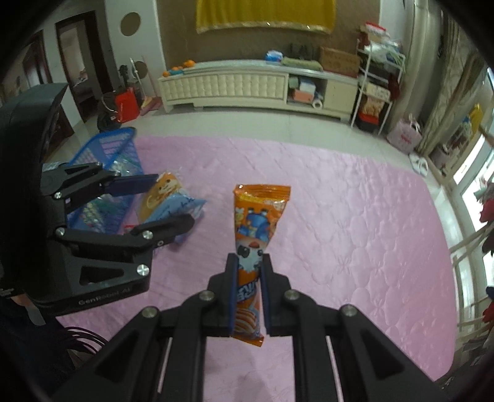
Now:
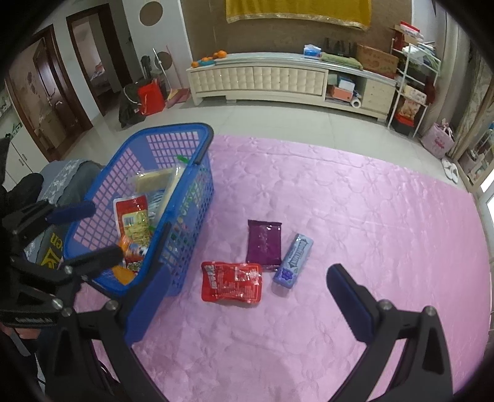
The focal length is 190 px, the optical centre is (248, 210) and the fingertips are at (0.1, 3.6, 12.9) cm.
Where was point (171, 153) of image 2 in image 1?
[117, 151]
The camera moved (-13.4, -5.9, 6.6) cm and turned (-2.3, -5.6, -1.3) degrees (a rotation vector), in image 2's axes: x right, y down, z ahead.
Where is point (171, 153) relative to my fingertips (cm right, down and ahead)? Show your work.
In image 1: (117, 151)
Lens distortion: too large to triangulate
Estimated depth ≈ 31.0 cm
Right of the camera ≈ -13.8 cm
Down from the camera ≈ -10.2 cm
Offset = (right, down, depth) - fingertips = (-13.8, -10.2, 31.0) - (0.1, 3.6, 12.9) = (-13.9, -13.8, 18.1) cm
Between the fingers? no
